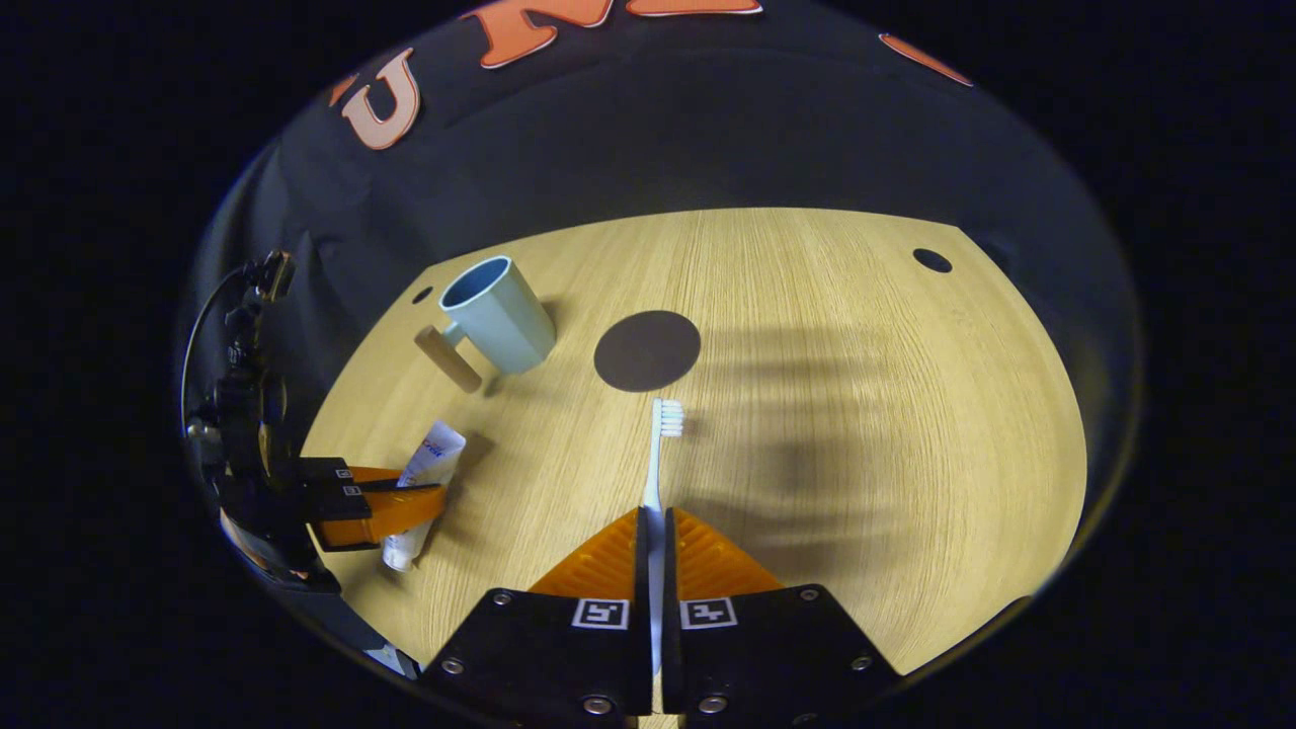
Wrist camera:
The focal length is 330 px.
After a pan to centre the wooden handle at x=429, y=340 that stops halfway, on which side of centre does the wooden handle remain, right or left? Format: JSON Answer: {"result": "left"}
Once the photo is flipped top to bottom, which side of the frame holds the wooden handle, left or right? Format: JSON Answer: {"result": "left"}
